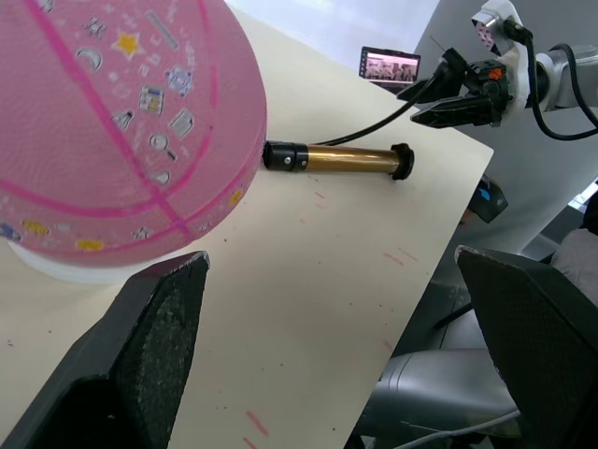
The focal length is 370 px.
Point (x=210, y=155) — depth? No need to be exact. 17 cm, roughly.
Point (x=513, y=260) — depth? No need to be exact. 8 cm, roughly.
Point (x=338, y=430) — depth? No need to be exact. 21 cm, roughly.
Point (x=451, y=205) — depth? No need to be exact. 47 cm, roughly.
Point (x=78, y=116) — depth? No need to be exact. 14 cm, roughly.
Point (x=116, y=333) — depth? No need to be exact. 6 cm, roughly.
